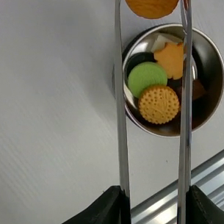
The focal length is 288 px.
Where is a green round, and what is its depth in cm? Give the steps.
Pixel: (147, 78)
Edge pixels: (128, 86), (163, 69)
Size in the image = sqrt((163 - 128)^2 + (86 - 69)^2) = 39 px
True size: about 4.4 cm
Distance = focal length * true size / size in the image = 288 * 4.4 / 39 = 32.5 cm
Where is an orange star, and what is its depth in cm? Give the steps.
Pixel: (170, 58)
Edge pixels: (168, 42), (168, 78)
Size in the image = 78 - 42 = 36 px
True size: about 4.0 cm
Distance = focal length * true size / size in the image = 288 * 4.0 / 36 = 32.0 cm
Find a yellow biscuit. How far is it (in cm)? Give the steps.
Pixel: (158, 104)
Edge pixels: (159, 85), (159, 124)
Size in the image = 124 - 85 = 39 px
True size: about 4.7 cm
Distance = focal length * true size / size in the image = 288 * 4.7 / 39 = 34.7 cm
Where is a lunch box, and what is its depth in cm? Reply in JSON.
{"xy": [211, 67], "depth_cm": 32.6}
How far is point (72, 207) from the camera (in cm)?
38.0
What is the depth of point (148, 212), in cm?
41.2
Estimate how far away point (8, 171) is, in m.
0.344
